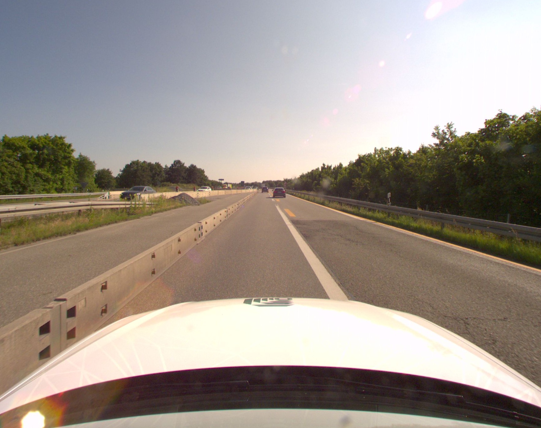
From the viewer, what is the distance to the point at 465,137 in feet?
60.3

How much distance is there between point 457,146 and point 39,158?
156 feet

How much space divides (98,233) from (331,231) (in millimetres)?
7710

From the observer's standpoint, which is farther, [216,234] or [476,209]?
[476,209]

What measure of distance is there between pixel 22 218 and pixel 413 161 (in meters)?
21.2

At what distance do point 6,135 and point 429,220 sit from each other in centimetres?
5076

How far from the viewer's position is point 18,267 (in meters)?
5.64

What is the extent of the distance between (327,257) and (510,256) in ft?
14.6

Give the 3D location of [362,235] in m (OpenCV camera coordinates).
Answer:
(2.89, 0.64, 9.63)

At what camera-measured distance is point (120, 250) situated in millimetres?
7214

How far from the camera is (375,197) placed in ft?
91.1

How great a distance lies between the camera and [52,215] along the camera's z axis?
11.3 meters

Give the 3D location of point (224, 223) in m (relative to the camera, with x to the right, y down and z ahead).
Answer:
(-1.91, 0.37, 12.36)

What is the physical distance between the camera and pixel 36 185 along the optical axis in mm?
38435

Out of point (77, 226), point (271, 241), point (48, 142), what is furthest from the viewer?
point (48, 142)

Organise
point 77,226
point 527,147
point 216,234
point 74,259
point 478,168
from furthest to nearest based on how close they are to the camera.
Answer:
point 478,168 → point 527,147 → point 77,226 → point 216,234 → point 74,259

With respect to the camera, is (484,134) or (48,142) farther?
(48,142)

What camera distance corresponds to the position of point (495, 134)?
15.4m

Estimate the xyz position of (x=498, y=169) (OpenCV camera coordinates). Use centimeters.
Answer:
(1094, -212, 1445)

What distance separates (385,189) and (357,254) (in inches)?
825

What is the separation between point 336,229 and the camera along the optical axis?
1088cm

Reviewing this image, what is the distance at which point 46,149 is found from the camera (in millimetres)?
39640

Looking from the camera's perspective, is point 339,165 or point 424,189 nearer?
point 424,189
